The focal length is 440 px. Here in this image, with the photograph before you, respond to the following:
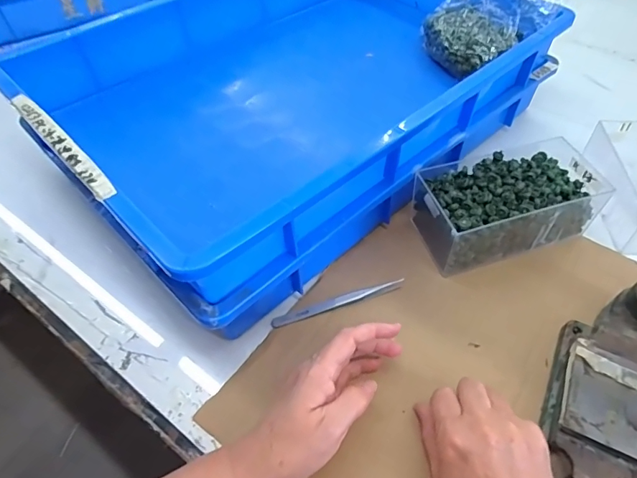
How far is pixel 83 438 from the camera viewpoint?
3.766 ft

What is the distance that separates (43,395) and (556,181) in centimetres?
135.3

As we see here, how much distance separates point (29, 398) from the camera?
4.060 ft

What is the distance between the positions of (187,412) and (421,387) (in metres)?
0.195

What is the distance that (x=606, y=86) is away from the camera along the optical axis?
62.0cm

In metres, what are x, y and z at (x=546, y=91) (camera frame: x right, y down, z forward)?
(0.341, -0.219, 0.616)

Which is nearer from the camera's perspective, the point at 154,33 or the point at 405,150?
the point at 405,150

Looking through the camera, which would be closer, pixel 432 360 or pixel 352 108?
pixel 432 360

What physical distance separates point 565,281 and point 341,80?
35.4 centimetres

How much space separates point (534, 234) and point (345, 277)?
19.4 centimetres

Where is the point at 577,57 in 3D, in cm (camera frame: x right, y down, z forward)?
(42.5, -29.6, 67.4)

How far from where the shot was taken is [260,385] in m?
0.375

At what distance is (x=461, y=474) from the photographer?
0.910ft

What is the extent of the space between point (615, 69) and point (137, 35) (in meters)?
0.694

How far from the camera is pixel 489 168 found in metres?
0.416

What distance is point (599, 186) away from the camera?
0.412 meters

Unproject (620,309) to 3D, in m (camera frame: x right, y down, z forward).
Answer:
(0.269, 0.063, 0.362)

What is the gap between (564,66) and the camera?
2.144 feet

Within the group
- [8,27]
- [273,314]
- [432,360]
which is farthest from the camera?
[8,27]

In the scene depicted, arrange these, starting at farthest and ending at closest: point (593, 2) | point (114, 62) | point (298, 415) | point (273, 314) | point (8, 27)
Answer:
point (593, 2)
point (8, 27)
point (114, 62)
point (273, 314)
point (298, 415)

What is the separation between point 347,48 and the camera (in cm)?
60.0

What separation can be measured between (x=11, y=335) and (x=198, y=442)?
117.4 centimetres

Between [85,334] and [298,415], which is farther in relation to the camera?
[85,334]
